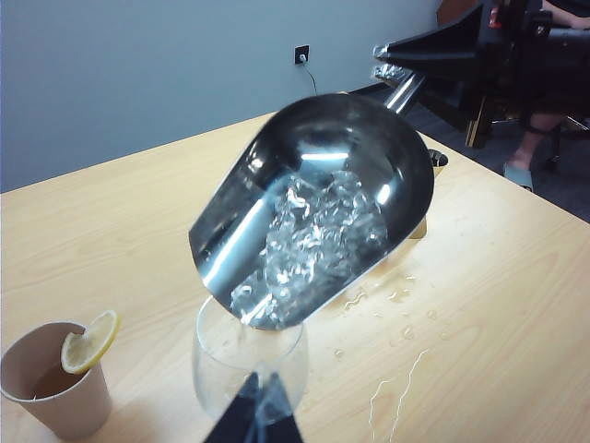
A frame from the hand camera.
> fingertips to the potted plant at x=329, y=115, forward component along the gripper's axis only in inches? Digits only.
not visible
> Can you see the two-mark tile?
no
